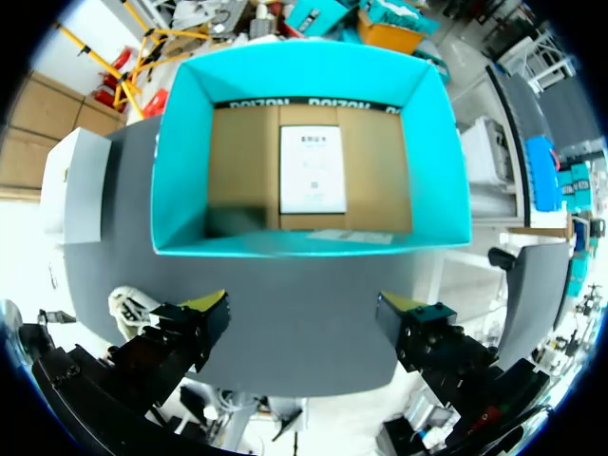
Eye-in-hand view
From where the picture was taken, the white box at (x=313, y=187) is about 34.8 centimeters away.
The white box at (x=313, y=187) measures 11.2 centimeters across.
